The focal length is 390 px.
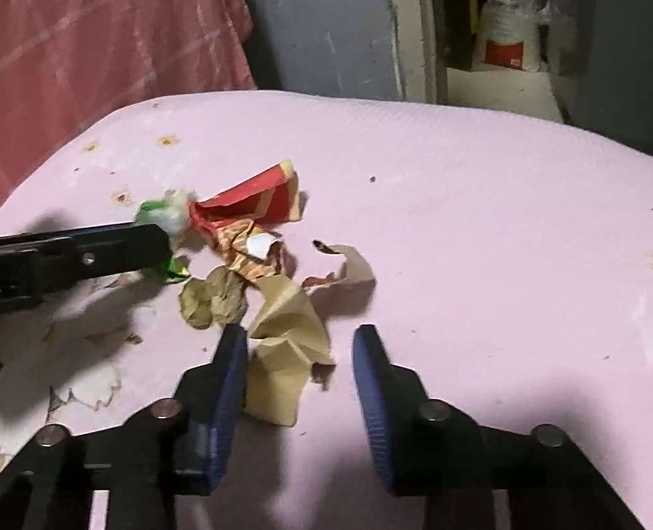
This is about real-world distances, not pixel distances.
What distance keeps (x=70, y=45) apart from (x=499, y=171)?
377 millimetres

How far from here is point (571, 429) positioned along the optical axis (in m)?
0.090

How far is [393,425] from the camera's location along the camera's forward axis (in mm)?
78

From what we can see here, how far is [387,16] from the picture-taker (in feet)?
1.566

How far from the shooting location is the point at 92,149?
0.778 ft

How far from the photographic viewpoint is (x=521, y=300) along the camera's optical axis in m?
0.121

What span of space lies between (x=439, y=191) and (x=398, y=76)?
0.472 metres

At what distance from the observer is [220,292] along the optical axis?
147mm

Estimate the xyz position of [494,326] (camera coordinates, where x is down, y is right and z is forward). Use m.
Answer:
(0.020, 0.054, 0.118)

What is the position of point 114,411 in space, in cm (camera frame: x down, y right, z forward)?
(5.2, -7.1, 11.4)

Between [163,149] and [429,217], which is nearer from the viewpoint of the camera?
[429,217]

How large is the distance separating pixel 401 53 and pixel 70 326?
1.832 feet

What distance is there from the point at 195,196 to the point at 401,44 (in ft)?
1.554

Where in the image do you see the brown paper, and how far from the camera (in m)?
(286, 339), 0.114 m

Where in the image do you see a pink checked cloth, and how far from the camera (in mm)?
(43, 1), 222 mm

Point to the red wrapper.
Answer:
[253,206]

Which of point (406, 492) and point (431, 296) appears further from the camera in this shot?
point (431, 296)

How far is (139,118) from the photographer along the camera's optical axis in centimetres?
25.2

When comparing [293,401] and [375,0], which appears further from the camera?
[375,0]

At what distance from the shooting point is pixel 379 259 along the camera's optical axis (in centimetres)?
14.4
